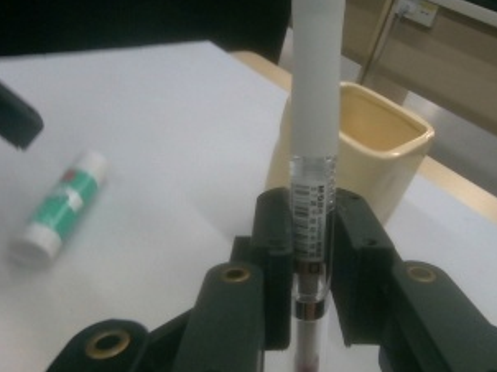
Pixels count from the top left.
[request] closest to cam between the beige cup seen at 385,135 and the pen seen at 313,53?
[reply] the pen
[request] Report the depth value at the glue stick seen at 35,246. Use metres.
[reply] 0.215 m
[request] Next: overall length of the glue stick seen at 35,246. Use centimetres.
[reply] 9.4 cm
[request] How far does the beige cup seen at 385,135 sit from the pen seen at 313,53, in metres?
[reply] 0.210 m
